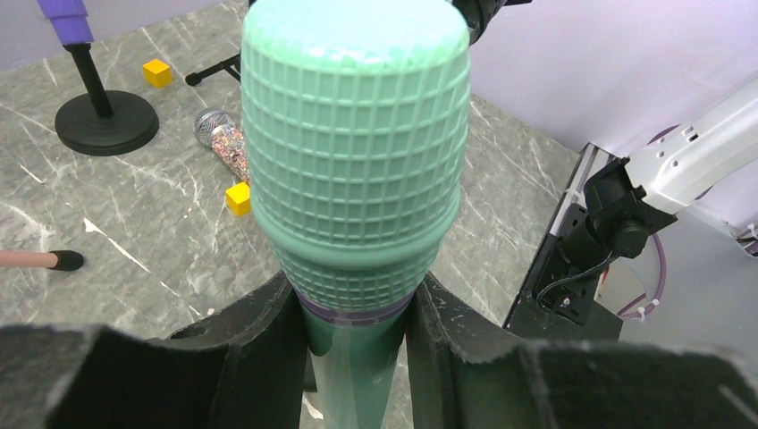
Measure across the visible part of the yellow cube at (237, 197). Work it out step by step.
Actual span ≈ 3.7 cm
Opposite edges: (237, 183), (238, 215)
Span in pixels = √((238 - 237)² + (215 - 183)²) = 32 px
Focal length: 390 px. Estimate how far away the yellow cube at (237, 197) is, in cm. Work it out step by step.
Depth = focal length · actual span / span in pixels = 390 · 3.7 / 32 = 45.1 cm
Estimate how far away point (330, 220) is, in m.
0.067
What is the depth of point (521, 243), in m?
0.525
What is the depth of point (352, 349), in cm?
11.3
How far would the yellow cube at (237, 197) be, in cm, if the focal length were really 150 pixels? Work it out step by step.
Depth = focal length · actual span / span in pixels = 150 · 3.7 / 32 = 17.3 cm
